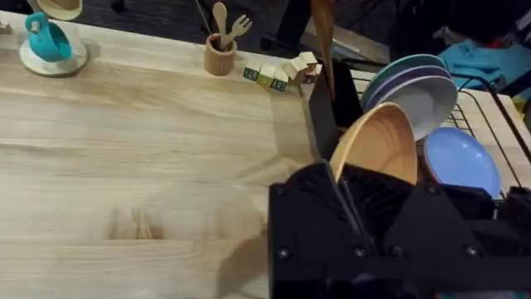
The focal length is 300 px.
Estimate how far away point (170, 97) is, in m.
0.565
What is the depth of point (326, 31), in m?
0.484
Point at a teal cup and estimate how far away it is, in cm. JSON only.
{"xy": [48, 42], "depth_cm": 45.5}
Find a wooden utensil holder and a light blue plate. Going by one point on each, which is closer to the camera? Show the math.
Wooden utensil holder: pixel (218, 59), depth ≈ 58.4 cm
Light blue plate: pixel (461, 165), depth ≈ 64.5 cm
Compare the depths: 58.4 < 64.5
Closer to the camera: wooden utensil holder
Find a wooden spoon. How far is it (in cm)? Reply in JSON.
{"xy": [323, 27], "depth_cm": 48.2}
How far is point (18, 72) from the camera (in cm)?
51.0
